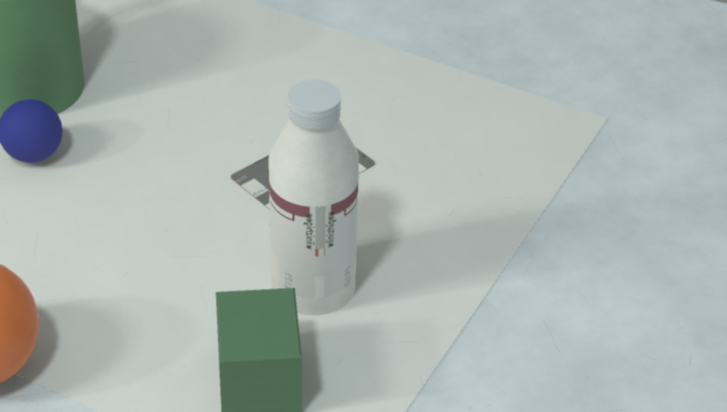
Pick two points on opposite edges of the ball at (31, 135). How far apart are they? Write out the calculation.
Physical size ≈ 4.2 cm
Endpoints: (31, 99), (31, 162)
Size in pixels = 162 - 99 = 63 px
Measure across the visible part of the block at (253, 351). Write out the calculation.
Physical size ≈ 4.5 cm
Endpoints: (219, 353), (300, 349)
Size in pixels = √((300 - 219)² + (353 - 349)²) = 81 px
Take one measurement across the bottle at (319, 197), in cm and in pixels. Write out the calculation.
Physical size ≈ 5.2 cm
Endpoints: (269, 197), (357, 197)
Size in pixels = 357 - 269 = 88 px
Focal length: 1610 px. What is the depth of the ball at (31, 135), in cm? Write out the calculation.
Depth = focal length × physical size / size in pixels = 1610 × 4.2 / 63 = 107.3 cm
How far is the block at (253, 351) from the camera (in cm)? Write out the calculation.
Depth = focal length × physical size / size in pixels = 1610 × 4.5 / 81 = 89.4 cm
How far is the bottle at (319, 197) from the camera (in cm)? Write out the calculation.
Depth = focal length × physical size / size in pixels = 1610 × 5.2 / 88 = 95.1 cm
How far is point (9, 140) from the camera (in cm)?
106.2
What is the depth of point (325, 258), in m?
0.955
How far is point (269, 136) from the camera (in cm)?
111.6
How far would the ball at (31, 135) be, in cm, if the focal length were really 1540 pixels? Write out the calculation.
Depth = focal length × physical size / size in pixels = 1540 × 4.2 / 63 = 102.7 cm
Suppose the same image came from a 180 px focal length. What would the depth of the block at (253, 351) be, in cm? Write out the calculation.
Depth = focal length × physical size / size in pixels = 180 × 4.5 / 81 = 10.0 cm
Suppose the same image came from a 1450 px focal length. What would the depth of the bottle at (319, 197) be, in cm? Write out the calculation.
Depth = focal length × physical size / size in pixels = 1450 × 5.2 / 88 = 85.7 cm
